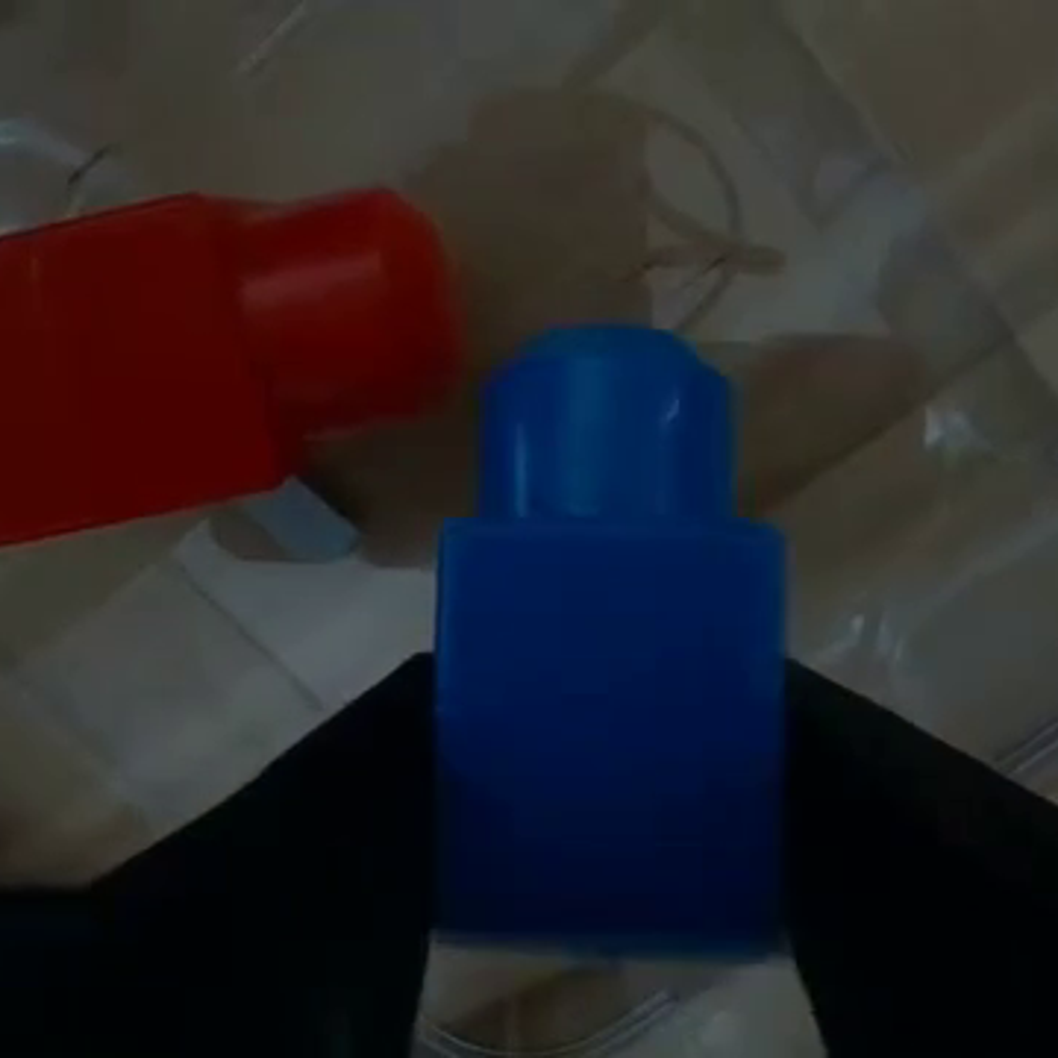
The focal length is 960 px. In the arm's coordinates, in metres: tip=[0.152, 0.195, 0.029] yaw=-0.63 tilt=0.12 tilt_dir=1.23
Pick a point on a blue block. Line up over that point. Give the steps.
Blue block: at (601, 677)
Going straight down, the gripper lands at: (609, 703)
Gap right in the image ≈ -0.002 m
Gap up in the image ≈ 0.011 m
Image right, in the arm's axes = (cos(yaw), sin(yaw)) = (cos(-0.63), sin(-0.63)) = (0.808, -0.589)
Image up, in the arm's axes = (-sin(yaw), cos(yaw)) = (0.589, 0.808)
Move = gap right * image right + gap up * image up = -0.002 * (0.808, -0.589) + 0.011 * (0.589, 0.808) = (0.005, 0.010) m
Goal = tip + move = (0.152, 0.195) + (0.005, 0.010) = (0.157, 0.205) m
Distance to move = sqrt(0.005^2 + 0.010^2) = 0.011 m
Already lined up (within 0.02 m)? 0.011 < 0.02, so yes
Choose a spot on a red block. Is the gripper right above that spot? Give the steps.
Red block: at (133, 351)
Going straight down, the gripper lands at: (609, 703)
Gap right in the image ≈ -0.051 m
Gap up in the image ≈ 0.041 m
Image right, in the arm's axes = (cos(yaw), sin(yaw)) = (cos(-0.63), sin(-0.63)) = (0.808, -0.589)
Image up, in the arm's axes = (-sin(yaw), cos(yaw)) = (0.589, 0.808)
Move = gap right * image right + gap up * image up = -0.051 * (0.808, -0.589) + 0.041 * (0.589, 0.808) = (-0.017, 0.063) m
Goal = tip + move = (0.152, 0.195) + (-0.017, 0.063) = (0.135, 0.258) m
Distance to move = sqrt((-0.017)^2 + 0.063^2) = 0.065 m
Lined up (within 0.02 m)? 0.065 >= 0.02, so no
